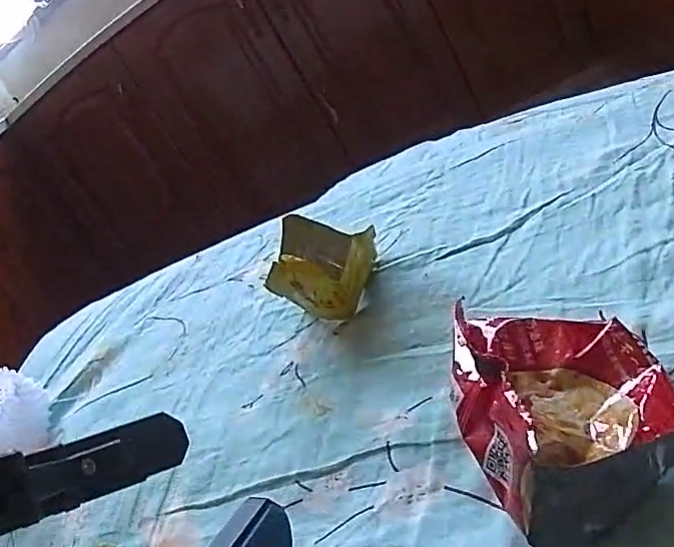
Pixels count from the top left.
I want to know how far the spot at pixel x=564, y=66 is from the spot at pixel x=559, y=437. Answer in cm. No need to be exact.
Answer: about 152cm
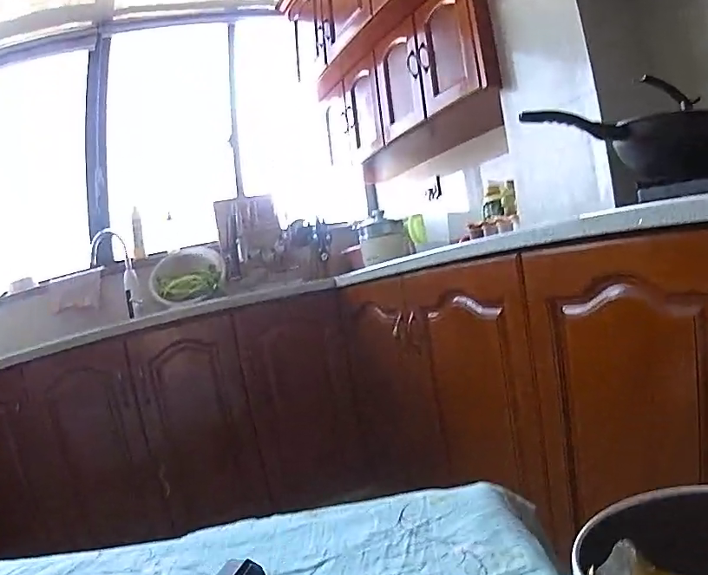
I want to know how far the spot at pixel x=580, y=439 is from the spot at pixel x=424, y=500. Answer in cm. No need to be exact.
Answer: about 46cm
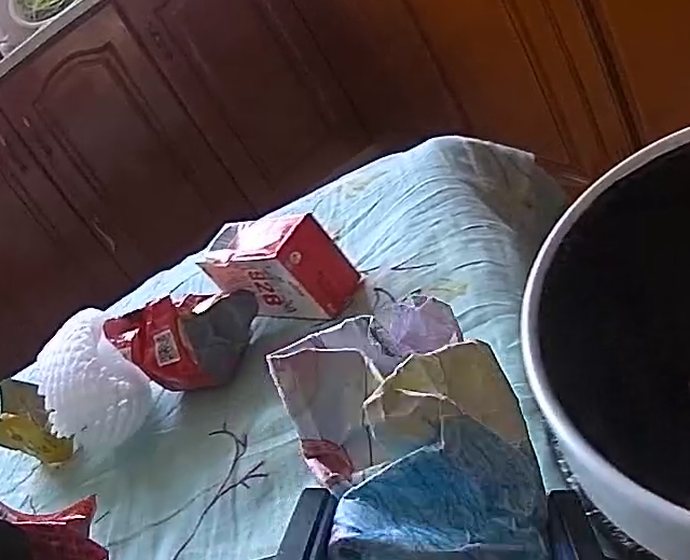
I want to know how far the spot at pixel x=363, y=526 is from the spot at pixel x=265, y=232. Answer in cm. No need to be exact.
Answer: about 25cm
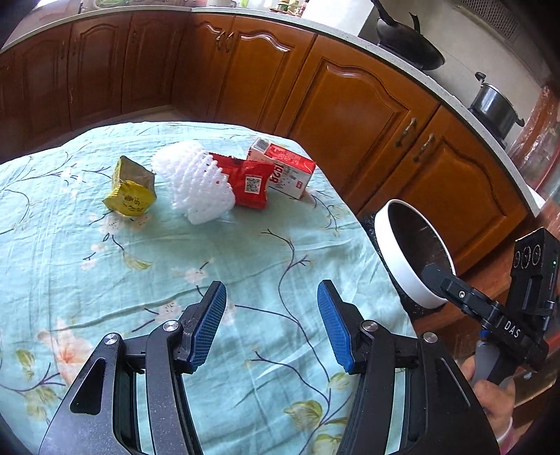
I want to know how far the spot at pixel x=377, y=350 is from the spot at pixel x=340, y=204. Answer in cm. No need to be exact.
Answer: about 27cm
